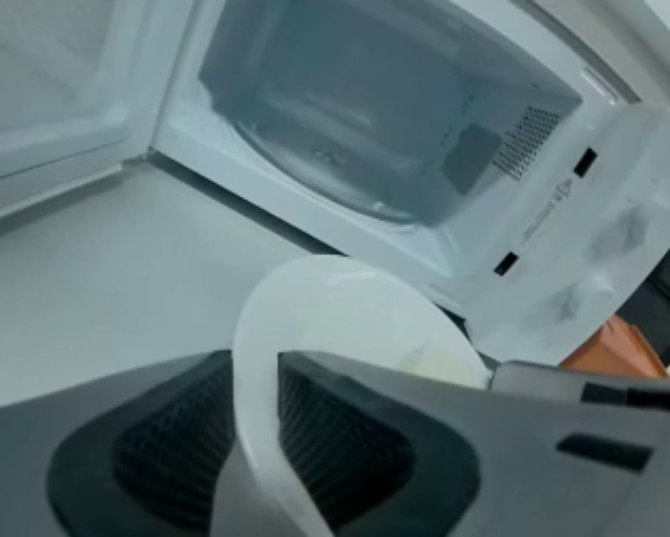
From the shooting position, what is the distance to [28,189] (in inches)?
5.03

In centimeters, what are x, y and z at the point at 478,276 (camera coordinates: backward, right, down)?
(-28.5, 12.6, 1.0)

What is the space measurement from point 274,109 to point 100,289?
0.368 metres

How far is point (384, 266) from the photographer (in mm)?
286

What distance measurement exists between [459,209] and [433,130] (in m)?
0.200

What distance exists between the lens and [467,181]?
0.332 m

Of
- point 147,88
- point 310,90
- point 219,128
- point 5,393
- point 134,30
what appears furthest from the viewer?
point 310,90

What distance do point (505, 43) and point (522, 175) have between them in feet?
0.342

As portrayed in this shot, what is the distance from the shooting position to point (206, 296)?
7.47 inches

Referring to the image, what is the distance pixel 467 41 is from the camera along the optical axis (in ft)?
1.004

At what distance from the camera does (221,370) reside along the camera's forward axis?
0.322 feet

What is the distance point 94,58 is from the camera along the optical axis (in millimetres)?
124

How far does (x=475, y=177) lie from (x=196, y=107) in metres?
0.286

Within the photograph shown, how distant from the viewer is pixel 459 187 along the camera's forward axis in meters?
0.345

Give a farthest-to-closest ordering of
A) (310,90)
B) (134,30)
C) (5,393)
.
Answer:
(310,90) > (134,30) > (5,393)

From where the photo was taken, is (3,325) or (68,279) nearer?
(3,325)

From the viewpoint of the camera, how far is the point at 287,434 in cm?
11.1

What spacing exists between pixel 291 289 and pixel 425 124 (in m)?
0.415

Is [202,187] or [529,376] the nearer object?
[529,376]

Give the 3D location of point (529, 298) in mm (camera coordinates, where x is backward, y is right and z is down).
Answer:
(-255, 156, 28)

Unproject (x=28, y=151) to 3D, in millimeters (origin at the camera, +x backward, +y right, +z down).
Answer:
(-114, -162, -57)

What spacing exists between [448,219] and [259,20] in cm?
33.5

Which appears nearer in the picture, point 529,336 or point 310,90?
point 529,336
